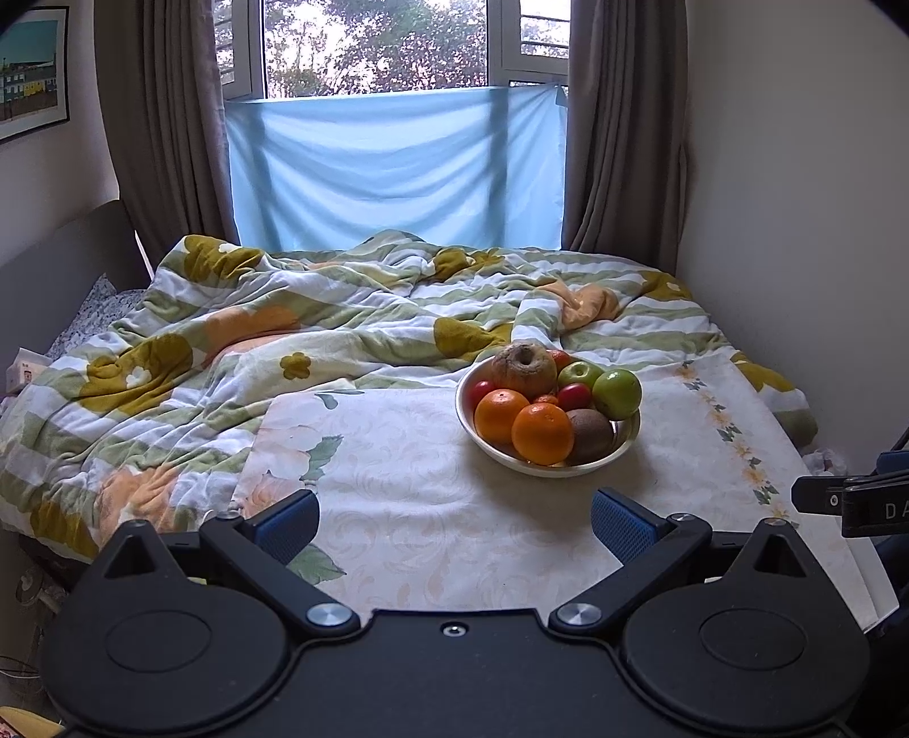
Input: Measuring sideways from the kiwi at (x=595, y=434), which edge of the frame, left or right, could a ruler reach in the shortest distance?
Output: right
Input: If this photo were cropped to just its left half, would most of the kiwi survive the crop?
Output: no
